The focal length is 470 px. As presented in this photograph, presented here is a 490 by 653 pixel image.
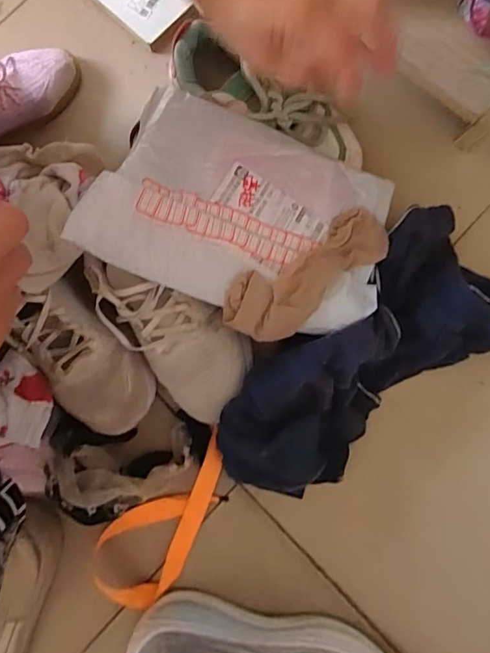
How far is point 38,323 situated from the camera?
453 millimetres

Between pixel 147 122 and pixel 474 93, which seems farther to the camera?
pixel 474 93

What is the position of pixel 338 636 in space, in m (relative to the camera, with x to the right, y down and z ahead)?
(0.081, 0.267, 0.527)

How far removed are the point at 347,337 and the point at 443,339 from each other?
11.0cm

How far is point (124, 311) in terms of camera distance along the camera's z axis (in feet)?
1.448

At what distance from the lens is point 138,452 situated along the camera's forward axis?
0.533 metres

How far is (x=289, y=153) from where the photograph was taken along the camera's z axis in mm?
445

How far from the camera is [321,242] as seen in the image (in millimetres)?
459

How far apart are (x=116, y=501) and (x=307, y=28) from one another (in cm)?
44.0

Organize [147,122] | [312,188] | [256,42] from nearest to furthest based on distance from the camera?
[256,42] → [147,122] → [312,188]

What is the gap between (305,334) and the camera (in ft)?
1.509

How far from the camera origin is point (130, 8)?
499 millimetres

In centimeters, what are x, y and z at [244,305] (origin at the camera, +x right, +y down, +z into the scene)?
(-0.3, -2.9, 43.3)

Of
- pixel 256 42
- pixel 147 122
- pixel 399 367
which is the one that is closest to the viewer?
pixel 256 42

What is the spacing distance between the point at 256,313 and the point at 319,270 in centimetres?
7.0

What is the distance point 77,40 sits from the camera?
0.521 metres

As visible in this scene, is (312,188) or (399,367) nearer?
(312,188)

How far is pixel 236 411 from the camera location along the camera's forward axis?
1.505 feet

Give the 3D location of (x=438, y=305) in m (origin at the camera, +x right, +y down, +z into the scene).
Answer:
(0.180, -0.032, 0.471)

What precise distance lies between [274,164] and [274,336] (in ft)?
0.538

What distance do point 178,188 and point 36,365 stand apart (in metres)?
0.226

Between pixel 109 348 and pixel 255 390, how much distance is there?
0.148 metres
